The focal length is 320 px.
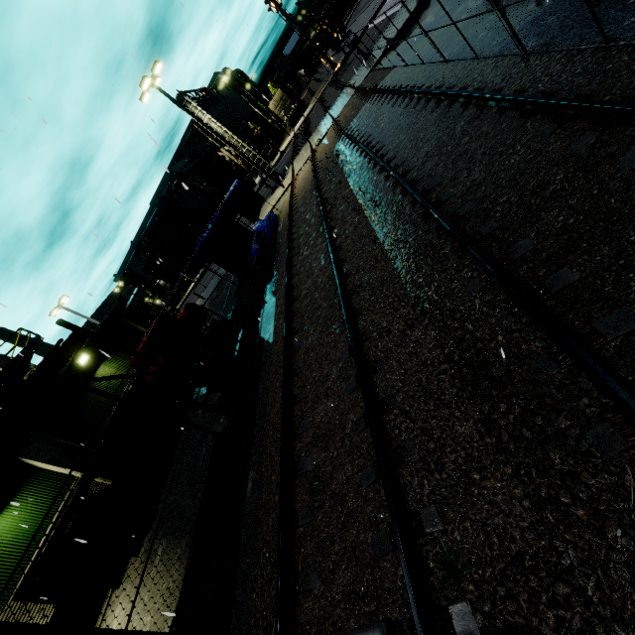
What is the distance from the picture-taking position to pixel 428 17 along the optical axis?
1554 cm

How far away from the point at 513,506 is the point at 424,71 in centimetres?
1276

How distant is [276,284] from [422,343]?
8.86 meters

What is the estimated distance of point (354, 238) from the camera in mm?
8375

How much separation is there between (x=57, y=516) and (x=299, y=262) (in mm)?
12023

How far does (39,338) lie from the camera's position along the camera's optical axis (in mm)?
18656

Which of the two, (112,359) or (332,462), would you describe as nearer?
(332,462)

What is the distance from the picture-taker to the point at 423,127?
8.30 metres

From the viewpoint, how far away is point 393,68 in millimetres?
14438

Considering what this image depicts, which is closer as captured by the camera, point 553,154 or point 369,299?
point 553,154

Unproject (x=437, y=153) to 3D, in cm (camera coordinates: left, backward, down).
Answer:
(-263, -700, -362)

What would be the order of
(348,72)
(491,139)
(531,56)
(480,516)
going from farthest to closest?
(348,72) → (531,56) → (491,139) → (480,516)

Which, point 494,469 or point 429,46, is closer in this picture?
point 494,469

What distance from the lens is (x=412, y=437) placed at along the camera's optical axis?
153 inches

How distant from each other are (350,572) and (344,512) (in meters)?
0.64

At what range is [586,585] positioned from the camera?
227cm

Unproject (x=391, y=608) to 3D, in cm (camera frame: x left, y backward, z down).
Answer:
(-73, -312, 287)

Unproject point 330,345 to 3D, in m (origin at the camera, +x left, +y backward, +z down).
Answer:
(-0.28, -6.58, 0.59)

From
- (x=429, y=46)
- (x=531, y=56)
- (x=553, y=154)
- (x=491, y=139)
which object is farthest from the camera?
(x=429, y=46)

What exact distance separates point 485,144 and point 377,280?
3.06m

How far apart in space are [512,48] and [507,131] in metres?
3.30

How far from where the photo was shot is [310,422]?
5820 millimetres

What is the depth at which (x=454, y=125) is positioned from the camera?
274 inches
